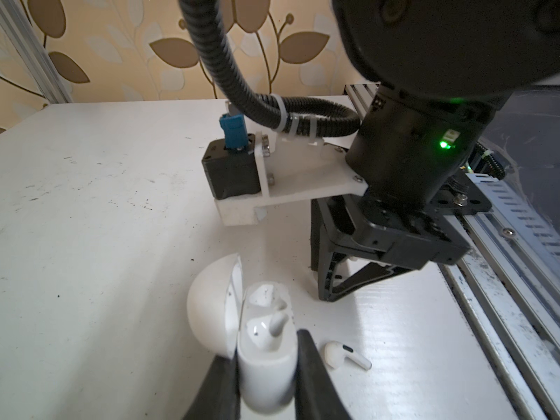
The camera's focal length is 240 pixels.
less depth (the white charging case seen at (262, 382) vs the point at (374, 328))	The white charging case seen at (262, 382)
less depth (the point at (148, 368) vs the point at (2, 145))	The point at (148, 368)
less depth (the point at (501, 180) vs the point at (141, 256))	The point at (141, 256)
